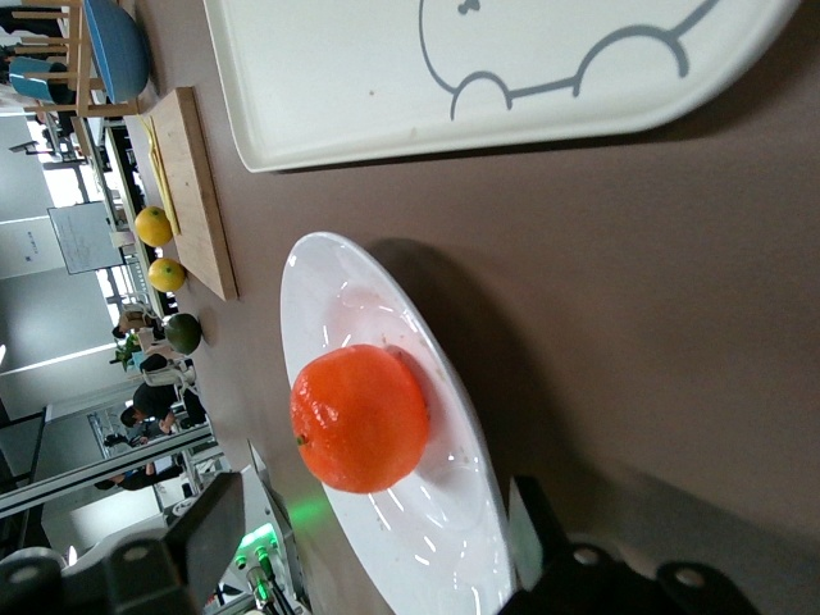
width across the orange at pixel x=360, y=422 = 63 mm
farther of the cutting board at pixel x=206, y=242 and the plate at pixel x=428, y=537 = The cutting board
